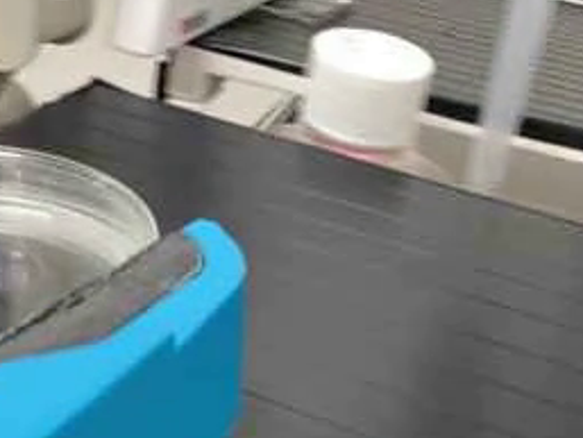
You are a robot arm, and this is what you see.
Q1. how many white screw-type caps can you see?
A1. There is one white cap in view.

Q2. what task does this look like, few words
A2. Possibly handling a clear round dish

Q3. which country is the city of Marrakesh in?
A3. Marrakesh is in Morocco.

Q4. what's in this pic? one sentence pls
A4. A blue gripper jaw with a dark grey pad sits by a clear round dish on a dark surface, with a white-capped container and what looks like lab equipment behind.

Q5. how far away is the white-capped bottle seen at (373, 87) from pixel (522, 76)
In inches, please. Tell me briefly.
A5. About 2.4 inches.

